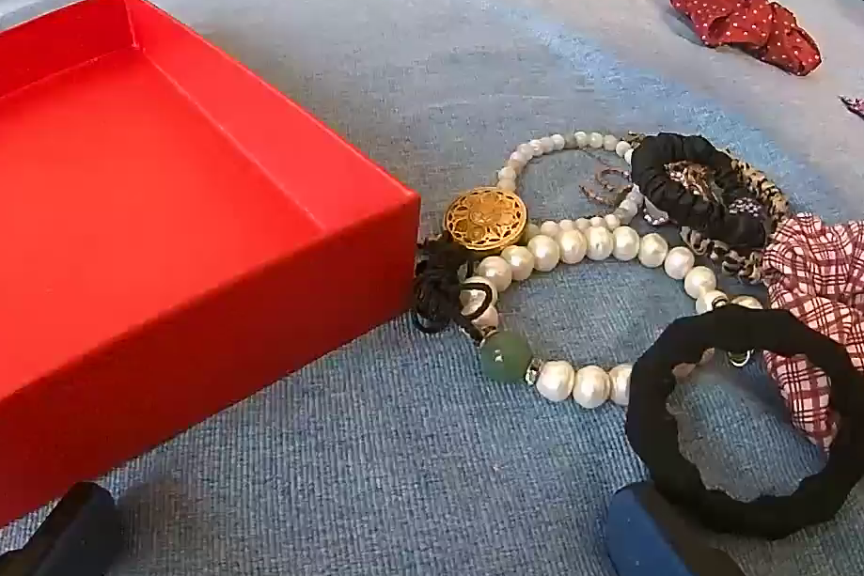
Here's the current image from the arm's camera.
For horizontal centring in the image, the black scrunchie has to move to the left.
In the frame, the black scrunchie relative to the gold medallion is on the right.
Horizontal move in the image needed to bring the empty red box located at (11, 294) to the gold medallion: right.
Considering only the image's vertical axis, the way the black scrunchie lies from the empty red box located at (11, 294) is up.
